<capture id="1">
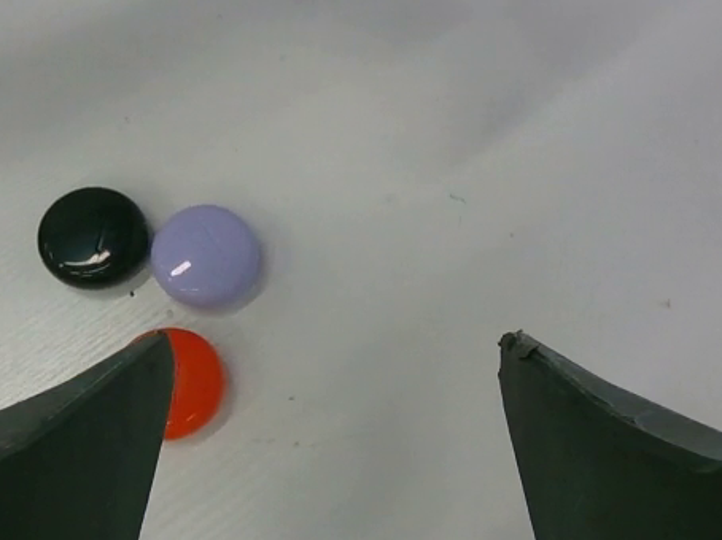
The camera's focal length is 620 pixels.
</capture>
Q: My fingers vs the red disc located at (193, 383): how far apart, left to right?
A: Left 6.2 cm
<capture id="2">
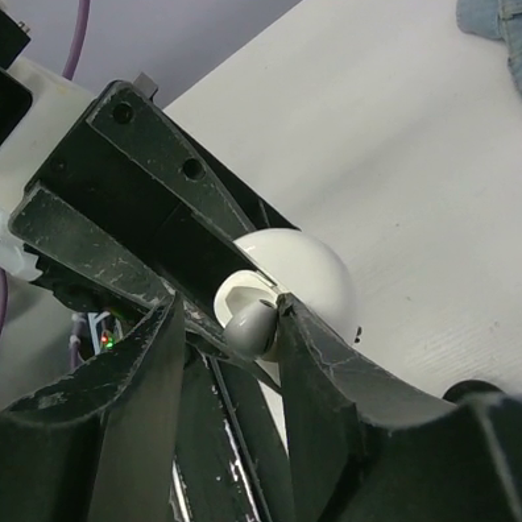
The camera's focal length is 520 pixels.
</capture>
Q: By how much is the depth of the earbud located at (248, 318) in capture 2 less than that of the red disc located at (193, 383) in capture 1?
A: 12.6 cm
